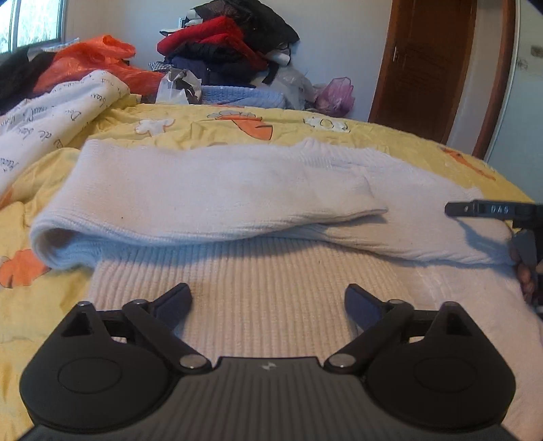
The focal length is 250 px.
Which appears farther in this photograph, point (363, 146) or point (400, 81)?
point (400, 81)

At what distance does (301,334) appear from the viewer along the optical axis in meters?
0.134

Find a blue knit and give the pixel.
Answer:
(238,95)

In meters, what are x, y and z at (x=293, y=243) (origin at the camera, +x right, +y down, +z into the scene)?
(0.019, 0.013, 0.191)

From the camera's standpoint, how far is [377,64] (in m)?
1.771

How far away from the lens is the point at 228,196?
0.657 feet

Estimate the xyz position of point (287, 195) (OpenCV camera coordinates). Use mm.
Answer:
(16, -25, 212)

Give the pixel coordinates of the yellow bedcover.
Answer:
(44, 305)

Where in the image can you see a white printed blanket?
[51, 126]

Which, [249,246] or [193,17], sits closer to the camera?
[249,246]

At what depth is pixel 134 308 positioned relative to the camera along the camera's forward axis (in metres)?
0.084

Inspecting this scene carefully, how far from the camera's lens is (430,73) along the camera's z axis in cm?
169.7

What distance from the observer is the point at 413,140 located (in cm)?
55.1

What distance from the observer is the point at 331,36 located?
1664 mm

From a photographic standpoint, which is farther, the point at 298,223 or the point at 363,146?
the point at 363,146

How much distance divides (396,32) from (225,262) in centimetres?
244.8

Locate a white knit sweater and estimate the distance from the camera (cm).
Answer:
[217,190], 20.6 cm

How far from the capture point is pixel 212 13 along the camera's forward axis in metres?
1.195

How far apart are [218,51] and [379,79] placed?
1.479 meters

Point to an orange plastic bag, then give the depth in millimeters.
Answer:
[88, 64], 501 millimeters

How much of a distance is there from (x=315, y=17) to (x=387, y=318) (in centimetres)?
233.5

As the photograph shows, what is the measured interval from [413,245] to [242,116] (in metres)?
0.393
